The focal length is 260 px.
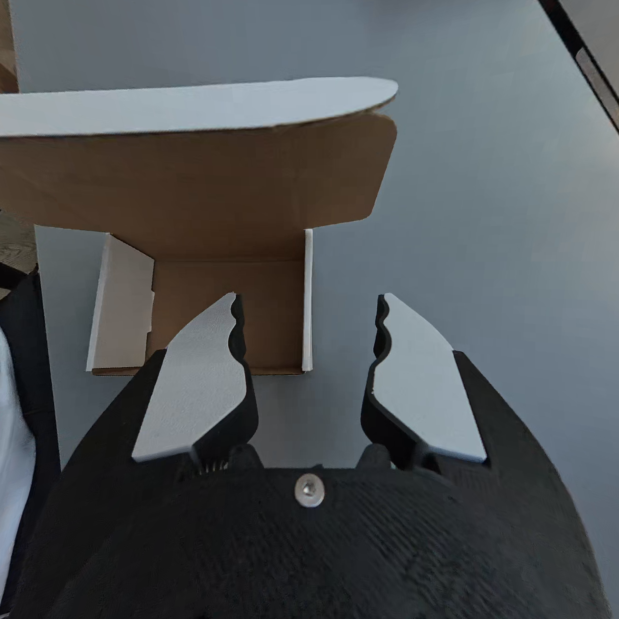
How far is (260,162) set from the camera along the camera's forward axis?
0.344 ft

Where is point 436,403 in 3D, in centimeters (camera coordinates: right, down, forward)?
(3.5, 2.6, 7.1)

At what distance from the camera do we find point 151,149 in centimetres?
9.8

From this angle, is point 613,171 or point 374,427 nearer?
point 374,427

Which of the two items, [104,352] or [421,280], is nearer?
[104,352]

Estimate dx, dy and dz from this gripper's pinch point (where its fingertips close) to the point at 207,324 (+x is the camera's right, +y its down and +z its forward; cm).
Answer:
(-4.0, 1.4, -4.3)

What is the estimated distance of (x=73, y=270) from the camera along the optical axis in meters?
0.250

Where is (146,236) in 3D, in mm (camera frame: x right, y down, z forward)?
(-115, -51, 183)

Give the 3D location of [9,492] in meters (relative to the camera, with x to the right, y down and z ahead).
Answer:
(-0.284, 0.173, 0.245)

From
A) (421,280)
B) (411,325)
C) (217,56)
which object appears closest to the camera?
(411,325)

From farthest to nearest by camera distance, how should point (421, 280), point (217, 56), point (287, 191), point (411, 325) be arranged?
point (217, 56) > point (421, 280) > point (287, 191) > point (411, 325)

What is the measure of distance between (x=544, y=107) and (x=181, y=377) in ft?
1.316

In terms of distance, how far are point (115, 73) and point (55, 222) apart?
0.256 m

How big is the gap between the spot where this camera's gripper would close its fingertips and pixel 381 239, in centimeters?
13.5

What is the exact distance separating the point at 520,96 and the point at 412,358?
13.68 inches

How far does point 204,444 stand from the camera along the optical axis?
0.206 feet

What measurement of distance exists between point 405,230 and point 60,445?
14.20 inches

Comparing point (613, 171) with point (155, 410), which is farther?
point (613, 171)

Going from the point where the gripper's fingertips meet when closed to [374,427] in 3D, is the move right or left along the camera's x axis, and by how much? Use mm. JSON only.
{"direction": "right", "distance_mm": 18}

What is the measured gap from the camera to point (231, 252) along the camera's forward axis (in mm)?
212

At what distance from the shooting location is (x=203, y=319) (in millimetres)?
105

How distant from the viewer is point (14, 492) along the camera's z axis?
0.248 metres

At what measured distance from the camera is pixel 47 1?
31.1 centimetres

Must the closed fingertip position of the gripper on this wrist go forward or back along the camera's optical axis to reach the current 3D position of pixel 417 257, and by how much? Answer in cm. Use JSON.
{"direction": "forward", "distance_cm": 9.6}

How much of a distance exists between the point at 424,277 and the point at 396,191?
89 mm

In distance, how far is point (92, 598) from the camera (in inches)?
1.50

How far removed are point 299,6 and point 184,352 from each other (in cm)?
41.9
